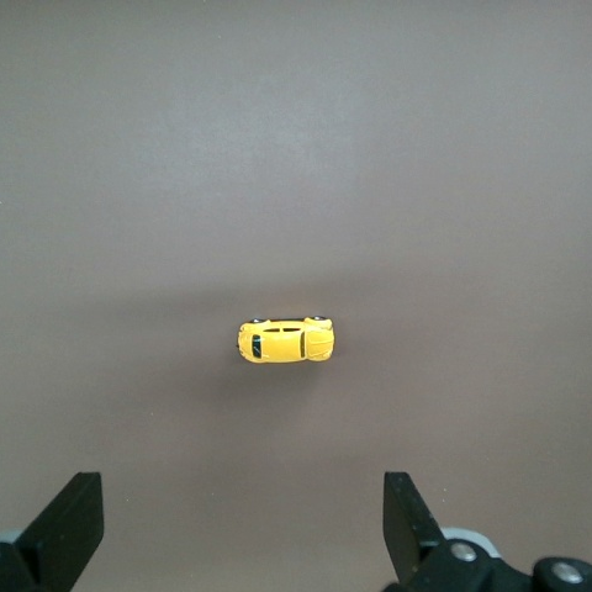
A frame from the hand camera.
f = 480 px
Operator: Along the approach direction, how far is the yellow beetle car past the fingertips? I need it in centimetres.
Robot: 34.7
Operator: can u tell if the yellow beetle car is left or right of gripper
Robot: right
